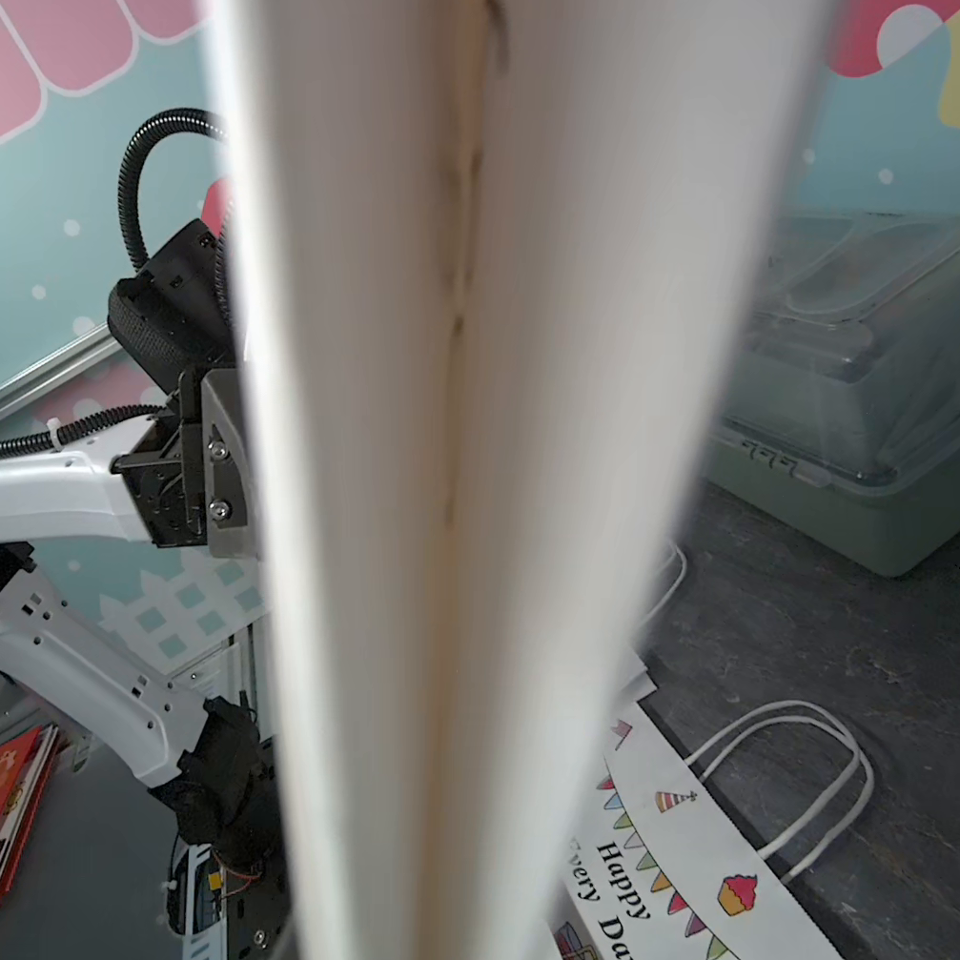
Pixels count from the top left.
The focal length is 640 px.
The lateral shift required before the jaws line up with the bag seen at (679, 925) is 3.6 centimetres right.
